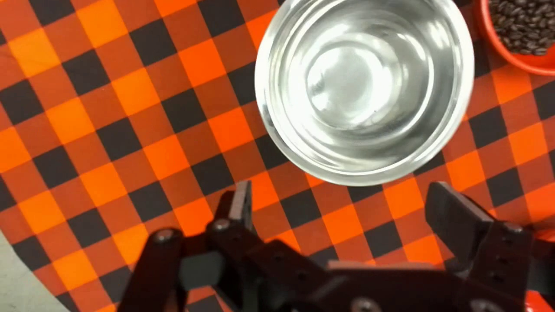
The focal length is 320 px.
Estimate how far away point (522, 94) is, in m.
0.368
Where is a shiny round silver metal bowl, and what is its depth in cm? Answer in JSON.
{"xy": [365, 70], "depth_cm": 34.1}
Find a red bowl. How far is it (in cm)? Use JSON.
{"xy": [538, 65], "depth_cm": 34.0}
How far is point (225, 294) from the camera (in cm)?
11.2
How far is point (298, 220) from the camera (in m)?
0.386
